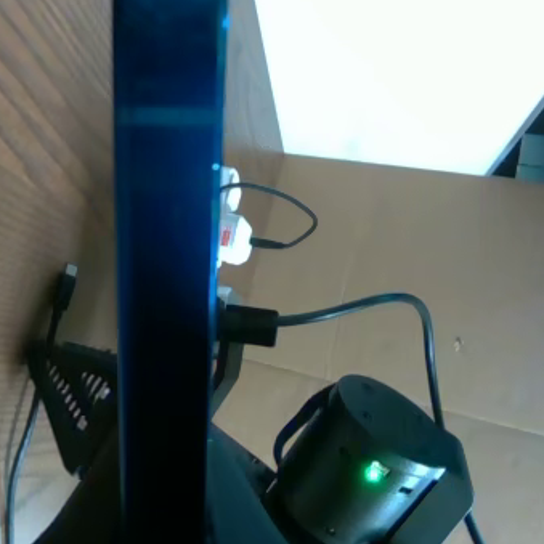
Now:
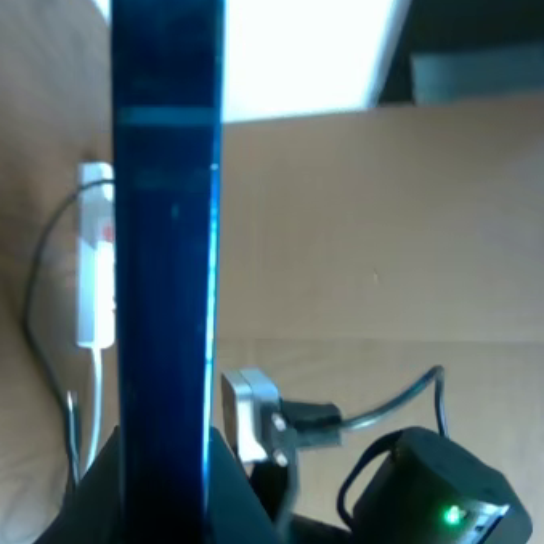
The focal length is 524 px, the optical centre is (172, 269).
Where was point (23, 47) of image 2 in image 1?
hidden
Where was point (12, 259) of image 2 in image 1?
hidden
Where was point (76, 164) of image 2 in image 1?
hidden
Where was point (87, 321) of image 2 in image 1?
hidden
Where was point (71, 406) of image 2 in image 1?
hidden
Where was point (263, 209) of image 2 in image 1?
[355, 252]
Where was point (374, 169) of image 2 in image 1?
[479, 237]
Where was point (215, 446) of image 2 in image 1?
on the gripper
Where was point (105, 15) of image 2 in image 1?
[259, 30]
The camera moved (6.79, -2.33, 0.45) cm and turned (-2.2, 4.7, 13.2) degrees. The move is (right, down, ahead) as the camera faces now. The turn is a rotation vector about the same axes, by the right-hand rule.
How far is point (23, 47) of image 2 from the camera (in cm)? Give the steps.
Same point in image 1: hidden, so can't triangulate
Depth ≈ 46.4 cm
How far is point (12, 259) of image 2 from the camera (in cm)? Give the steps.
Same point in image 1: hidden, so can't triangulate
Depth ≈ 44.5 cm
